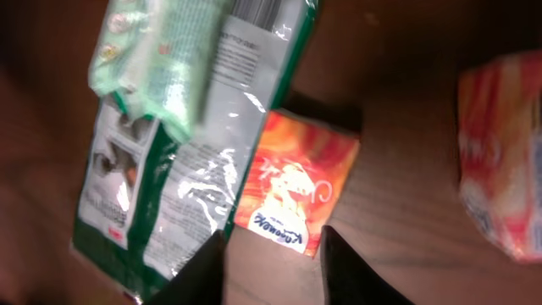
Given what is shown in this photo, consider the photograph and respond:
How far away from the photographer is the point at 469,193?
0.130 metres

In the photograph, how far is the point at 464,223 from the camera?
0.152 m

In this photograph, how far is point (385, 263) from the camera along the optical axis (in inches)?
6.66

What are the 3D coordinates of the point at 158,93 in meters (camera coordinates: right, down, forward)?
(-0.063, -0.033, 0.158)

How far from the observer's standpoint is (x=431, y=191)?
155mm

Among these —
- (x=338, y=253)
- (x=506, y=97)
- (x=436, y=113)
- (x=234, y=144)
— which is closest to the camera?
(x=338, y=253)

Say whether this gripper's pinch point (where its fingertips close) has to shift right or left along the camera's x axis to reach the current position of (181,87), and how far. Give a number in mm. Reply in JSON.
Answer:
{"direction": "left", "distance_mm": 49}

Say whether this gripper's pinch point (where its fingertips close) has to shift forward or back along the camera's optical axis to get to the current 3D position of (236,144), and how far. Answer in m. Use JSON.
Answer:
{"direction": "forward", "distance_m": 0.080}

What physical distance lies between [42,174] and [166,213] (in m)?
0.148

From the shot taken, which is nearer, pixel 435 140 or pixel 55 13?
pixel 435 140

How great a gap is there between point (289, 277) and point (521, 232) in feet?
0.438

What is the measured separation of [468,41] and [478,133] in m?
0.055

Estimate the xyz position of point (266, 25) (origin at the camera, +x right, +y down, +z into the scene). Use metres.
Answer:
(-0.001, -0.072, 0.158)

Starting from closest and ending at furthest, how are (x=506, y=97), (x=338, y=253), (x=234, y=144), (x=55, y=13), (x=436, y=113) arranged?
1. (x=338, y=253)
2. (x=506, y=97)
3. (x=436, y=113)
4. (x=234, y=144)
5. (x=55, y=13)

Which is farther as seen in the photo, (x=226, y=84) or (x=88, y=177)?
(x=88, y=177)

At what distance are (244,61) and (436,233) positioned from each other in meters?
0.150

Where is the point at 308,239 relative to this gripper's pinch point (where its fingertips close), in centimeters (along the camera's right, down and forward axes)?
(2.3, 1.5, 6.0)

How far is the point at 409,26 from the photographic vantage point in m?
0.145

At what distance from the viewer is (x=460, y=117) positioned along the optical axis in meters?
0.135

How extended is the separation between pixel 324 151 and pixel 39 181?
273mm

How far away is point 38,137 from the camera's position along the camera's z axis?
24.8 centimetres

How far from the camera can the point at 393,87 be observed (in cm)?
15.2

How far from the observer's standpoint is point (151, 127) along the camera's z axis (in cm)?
19.0

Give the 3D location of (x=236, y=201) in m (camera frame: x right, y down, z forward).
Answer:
(-0.022, 0.034, 0.187)

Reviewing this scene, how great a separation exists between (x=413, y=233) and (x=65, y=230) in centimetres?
29.4

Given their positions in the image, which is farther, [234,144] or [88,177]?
[88,177]

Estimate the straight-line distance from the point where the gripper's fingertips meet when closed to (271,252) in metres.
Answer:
0.104
